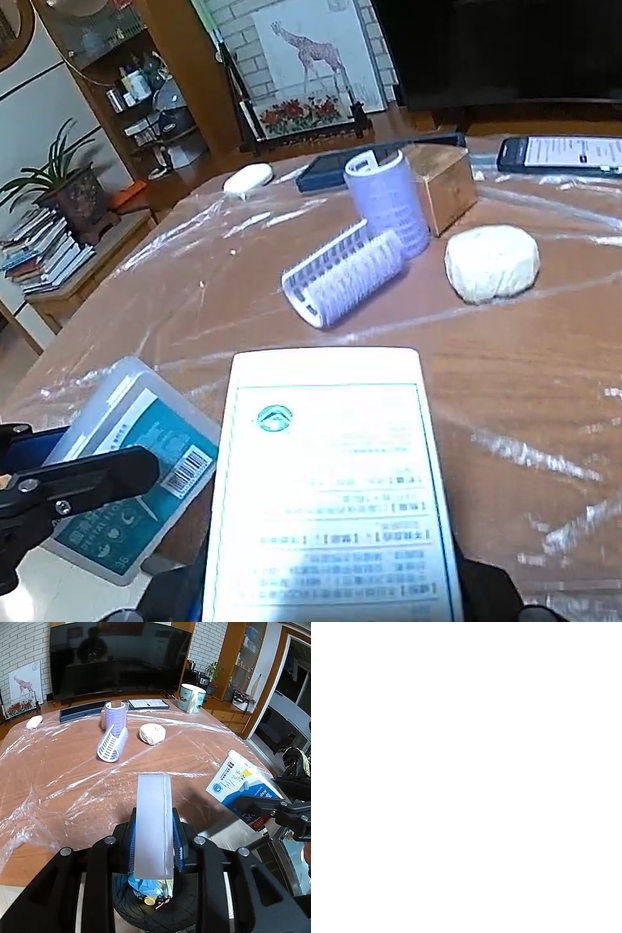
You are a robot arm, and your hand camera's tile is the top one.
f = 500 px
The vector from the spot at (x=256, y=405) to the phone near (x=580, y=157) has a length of 377 mm.
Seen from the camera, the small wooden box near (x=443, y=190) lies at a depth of 331 mm.
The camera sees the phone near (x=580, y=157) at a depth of 359 mm.
